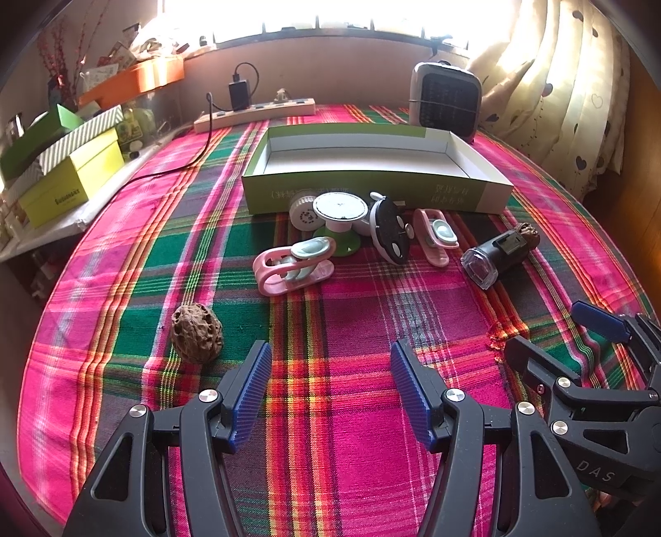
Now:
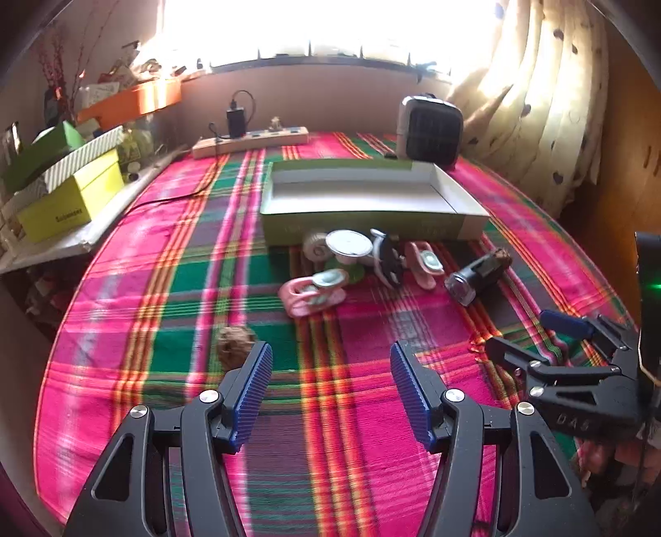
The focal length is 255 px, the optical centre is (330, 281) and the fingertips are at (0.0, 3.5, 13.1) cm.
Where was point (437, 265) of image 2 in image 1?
[451, 237]
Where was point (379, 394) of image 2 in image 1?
[365, 400]
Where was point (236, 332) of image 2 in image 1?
[192, 312]
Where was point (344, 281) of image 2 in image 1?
[330, 251]
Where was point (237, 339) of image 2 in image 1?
[190, 319]
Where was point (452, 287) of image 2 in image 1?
[470, 265]
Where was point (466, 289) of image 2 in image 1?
[487, 269]
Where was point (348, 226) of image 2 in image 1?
[343, 189]
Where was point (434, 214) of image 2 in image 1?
[449, 178]
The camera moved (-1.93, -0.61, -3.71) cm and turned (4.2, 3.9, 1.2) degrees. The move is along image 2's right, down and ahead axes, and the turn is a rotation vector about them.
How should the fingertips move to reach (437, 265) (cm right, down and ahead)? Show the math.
Match in image 1: (451, 237)
Lens distortion: too large to triangulate
Estimated depth ≈ 19.4 cm
Right of the camera ≈ 8.7 cm
Down from the camera ≈ -1.2 cm
Offset = (right, down, depth) − fingertips = (8.7, -1.2, 19.4) − (0.0, 3.5, 13.1) = (8.7, -4.7, 6.3) cm
Between the fingers? no
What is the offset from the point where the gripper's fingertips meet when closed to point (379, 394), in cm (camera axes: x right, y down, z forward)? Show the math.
Match in image 1: (365, 400)
Lens distortion: small
With the camera's turn undone = (365, 400) rotated by (-4.2, -3.9, -1.2) degrees = (351, 422)
Shift in x = 351 − 379 = -28 px
Pixels from centre = 351 − 330 = 21 px
Depth = (focal length × move right − pixels from centre × move ahead) / shift = (255 × (-1.93) − 21 × (-3.71)) / (-28) = (-492.15 − (-77.91)) / (-28) = -414.24 / (-28) = 14.8 cm
Right of the camera ≈ 3.1 cm
Down from the camera ≈ 7.2 cm
Offset = (right, down, depth) − fingertips = (3.1, 7.2, 14.8) − (0.0, 3.5, 13.1) = (3.1, 3.7, 1.7) cm
Between the fingers? no
